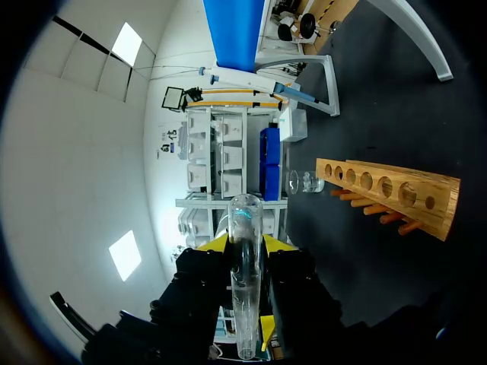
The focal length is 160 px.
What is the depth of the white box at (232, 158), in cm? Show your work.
Actual size ≈ 24.3 cm
Edges: (232, 147), (232, 169)
Size in the image = 169 − 147 = 22 px
Depth = focal length × actual size ÷ size in the image = 160 × 24.3 ÷ 22 = 176.7 cm
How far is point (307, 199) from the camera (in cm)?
51.3
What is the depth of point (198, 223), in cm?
193.8
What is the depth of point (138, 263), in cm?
186.2
